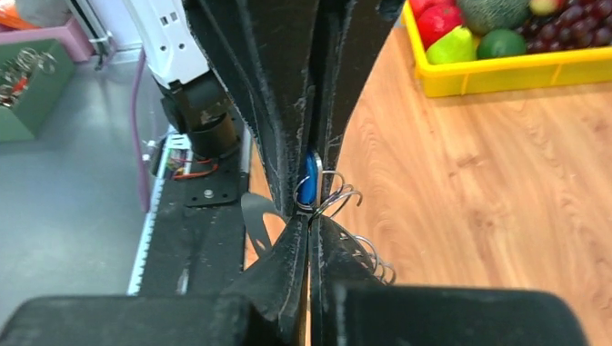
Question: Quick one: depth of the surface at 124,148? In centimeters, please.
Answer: 58.7

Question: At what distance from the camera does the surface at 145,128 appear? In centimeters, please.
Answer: 61.0

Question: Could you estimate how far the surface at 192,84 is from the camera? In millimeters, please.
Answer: 429

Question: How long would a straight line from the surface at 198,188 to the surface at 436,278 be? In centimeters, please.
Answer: 31.1

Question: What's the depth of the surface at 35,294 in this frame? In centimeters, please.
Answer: 44.9

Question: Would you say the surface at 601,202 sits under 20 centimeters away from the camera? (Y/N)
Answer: N

